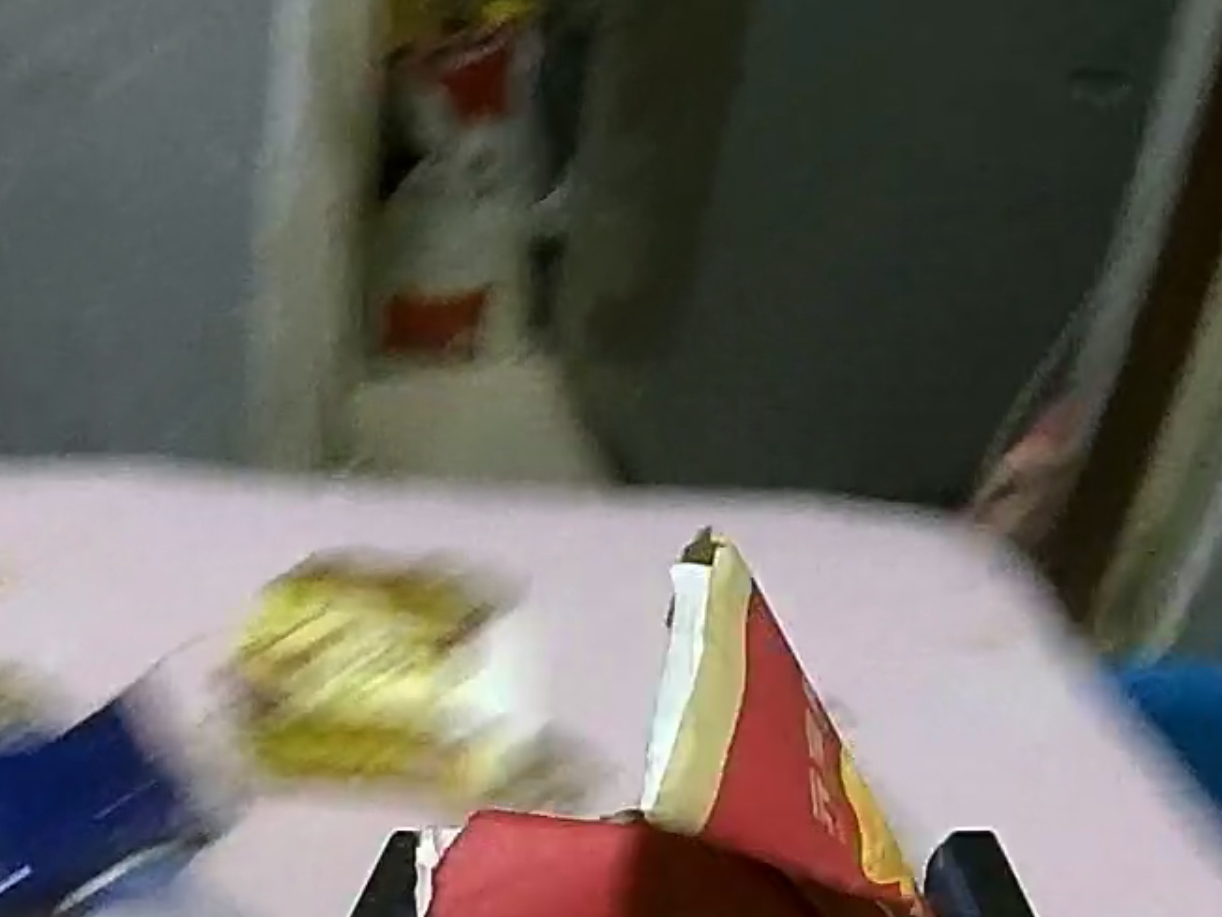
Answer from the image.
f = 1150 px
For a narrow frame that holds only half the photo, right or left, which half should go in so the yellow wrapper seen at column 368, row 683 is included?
left
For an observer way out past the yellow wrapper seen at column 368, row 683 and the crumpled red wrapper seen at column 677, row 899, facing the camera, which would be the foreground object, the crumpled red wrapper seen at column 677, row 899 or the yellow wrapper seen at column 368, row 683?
the yellow wrapper
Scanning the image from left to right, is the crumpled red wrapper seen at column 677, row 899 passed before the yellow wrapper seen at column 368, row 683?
no
